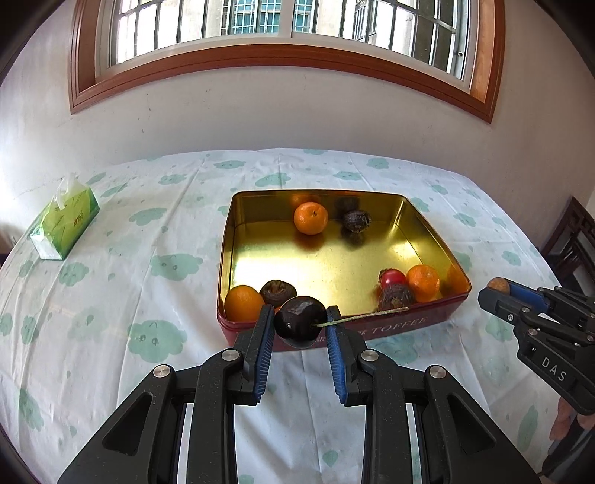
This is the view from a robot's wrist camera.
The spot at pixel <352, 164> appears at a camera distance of 19 in.
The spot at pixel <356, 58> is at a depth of 17 in.
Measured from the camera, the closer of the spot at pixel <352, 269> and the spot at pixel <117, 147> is the spot at pixel <352, 269>.
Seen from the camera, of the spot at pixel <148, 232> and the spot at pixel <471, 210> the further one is the spot at pixel <471, 210>.
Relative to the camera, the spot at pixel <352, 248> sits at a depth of 11 in.
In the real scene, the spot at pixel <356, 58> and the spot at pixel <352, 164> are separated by 13 in, point to point.
